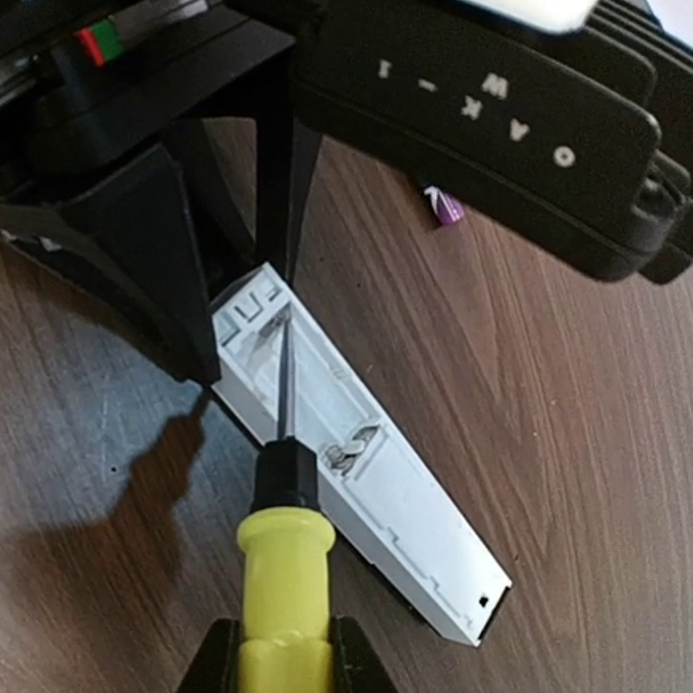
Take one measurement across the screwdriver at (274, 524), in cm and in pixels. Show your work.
Actual size ≈ 1.6 cm
Edge pixels: (242, 524), (330, 524)
Size in the image = 330 − 242 = 88 px
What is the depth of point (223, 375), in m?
0.142
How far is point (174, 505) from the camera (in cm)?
15.2
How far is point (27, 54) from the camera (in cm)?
6.2
